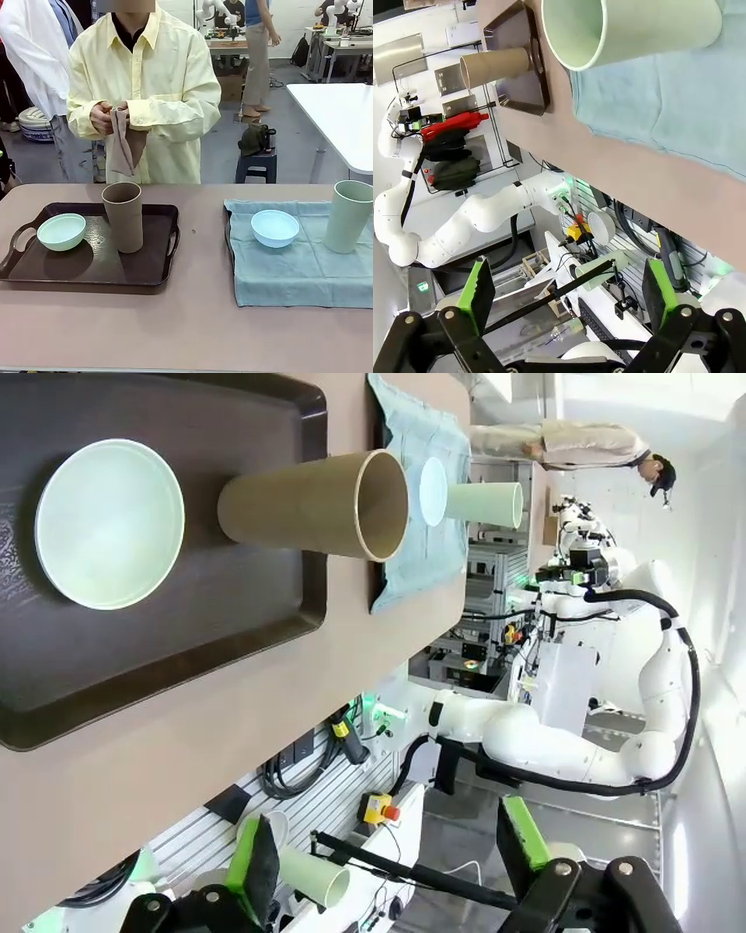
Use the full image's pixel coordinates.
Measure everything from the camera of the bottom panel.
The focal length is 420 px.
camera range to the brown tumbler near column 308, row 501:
1.0 ft.
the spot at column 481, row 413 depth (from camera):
11.2 ft.
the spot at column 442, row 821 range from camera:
11.5 ft.
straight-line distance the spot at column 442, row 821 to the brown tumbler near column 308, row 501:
11.9 ft.
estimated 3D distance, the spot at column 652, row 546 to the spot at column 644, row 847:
10.0 ft.
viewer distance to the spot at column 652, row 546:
12.1 ft.
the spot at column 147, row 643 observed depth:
1.1 ft.
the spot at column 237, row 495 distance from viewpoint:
1.1 ft.
